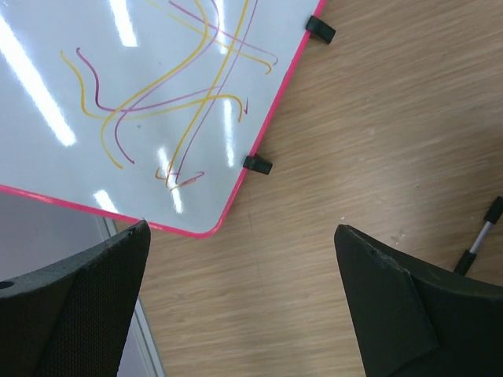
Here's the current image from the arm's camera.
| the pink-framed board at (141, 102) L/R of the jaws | Left |
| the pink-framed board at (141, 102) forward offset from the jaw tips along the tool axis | 146 millimeters |
